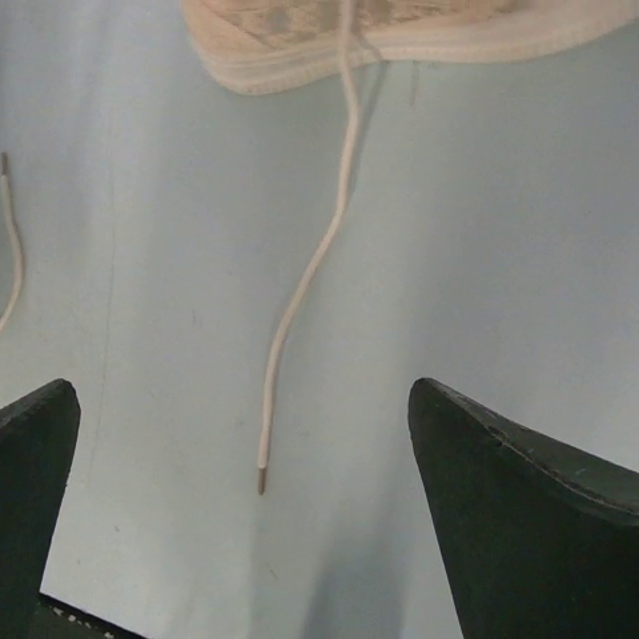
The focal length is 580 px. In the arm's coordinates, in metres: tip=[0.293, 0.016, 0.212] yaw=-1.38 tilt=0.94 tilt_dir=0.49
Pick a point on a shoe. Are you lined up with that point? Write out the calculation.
Shoe: pixel (264, 40)
Going straight down, the gripper lands at: (374, 349)
Gap right in the picture ≈ -0.046 m
Gap up in the picture ≈ 0.166 m
Picture right, in the arm's axes = (cos(yaw), sin(yaw)) = (cos(-1.38), sin(-1.38)) = (0.190, -0.982)
Picture up, in the arm's axes = (-sin(yaw), cos(yaw)) = (0.982, 0.190)
Move = gap right * picture right + gap up * picture up = -0.046 * (0.190, -0.982) + 0.166 * (0.982, 0.190) = (0.154, 0.077) m
New position = tip + move = (0.293, 0.016) + (0.154, 0.077) = (0.447, 0.093) m
Length of the move = sqrt(0.154^2 + 0.077^2) = 0.172 m
Lined up (within 0.02 m)? 0.172 >= 0.02, so no
